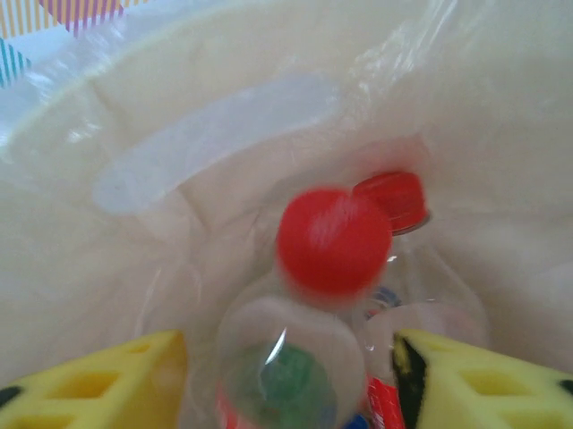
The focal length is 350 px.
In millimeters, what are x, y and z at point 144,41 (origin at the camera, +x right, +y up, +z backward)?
(-34, 44, -87)

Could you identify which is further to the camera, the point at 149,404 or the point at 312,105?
the point at 312,105

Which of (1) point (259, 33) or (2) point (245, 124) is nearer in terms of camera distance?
(1) point (259, 33)

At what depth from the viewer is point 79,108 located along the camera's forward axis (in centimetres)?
8.9

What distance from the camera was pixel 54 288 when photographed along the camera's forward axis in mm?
119

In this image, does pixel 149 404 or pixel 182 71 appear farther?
pixel 182 71

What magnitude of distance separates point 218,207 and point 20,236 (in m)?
0.067

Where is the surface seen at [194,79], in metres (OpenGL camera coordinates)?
(-0.024, 0.038, -0.097)

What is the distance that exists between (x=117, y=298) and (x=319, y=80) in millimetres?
118

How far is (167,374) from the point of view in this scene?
0.081 meters

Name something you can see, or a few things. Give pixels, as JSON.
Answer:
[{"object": "blurred red-capped bottle", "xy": [333, 239]}]

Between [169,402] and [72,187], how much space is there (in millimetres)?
67

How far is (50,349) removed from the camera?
4.97 inches

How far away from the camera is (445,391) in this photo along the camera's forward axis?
0.063 metres

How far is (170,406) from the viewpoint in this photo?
0.083m

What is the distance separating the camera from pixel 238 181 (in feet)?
0.446

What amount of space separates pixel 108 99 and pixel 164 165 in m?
0.030

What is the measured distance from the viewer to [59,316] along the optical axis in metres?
0.125
